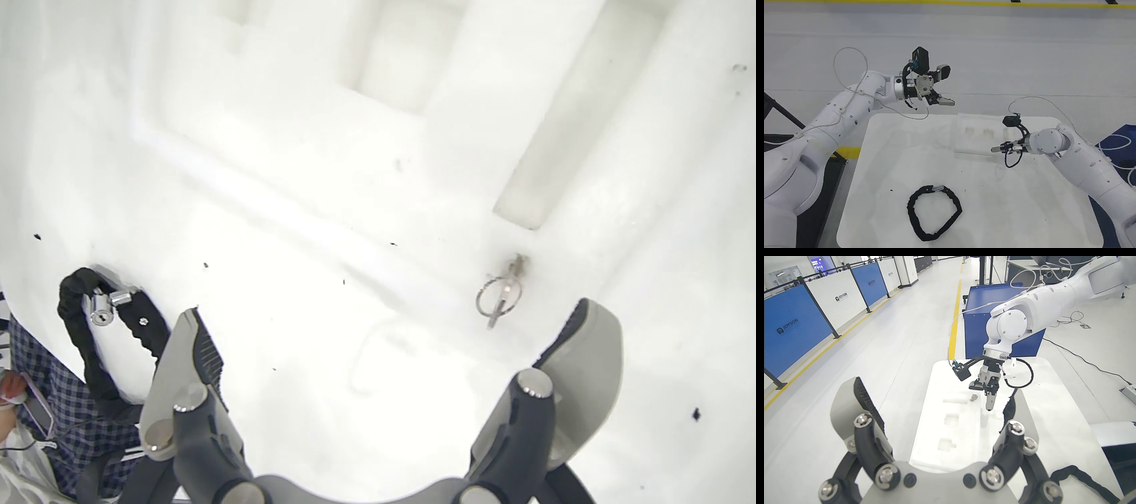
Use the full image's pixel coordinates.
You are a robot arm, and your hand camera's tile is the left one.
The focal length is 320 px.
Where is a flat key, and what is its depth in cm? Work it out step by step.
Position in the image: (501, 297)
Edge pixels: (493, 276), (517, 303)
Size in the image = sqrt((517 - 493)**2 + (303 - 276)**2) = 36 px
True size ~ 1.7 cm
Depth = focal length * true size / size in the image = 320 * 1.7 / 36 = 15.1 cm
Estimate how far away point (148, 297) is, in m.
0.322
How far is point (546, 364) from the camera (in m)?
0.086
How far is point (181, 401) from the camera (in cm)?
8.4
